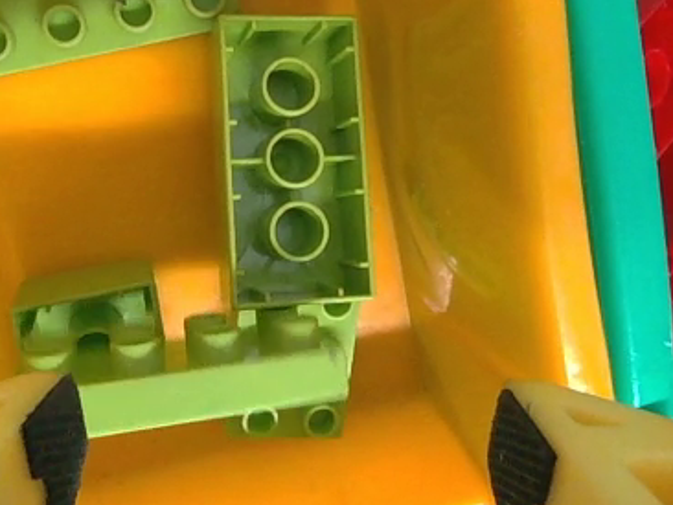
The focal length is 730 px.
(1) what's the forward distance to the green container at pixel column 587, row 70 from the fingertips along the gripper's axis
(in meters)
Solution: Looks like 0.042 m.
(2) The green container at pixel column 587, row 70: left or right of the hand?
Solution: Right, as far as I can tell.
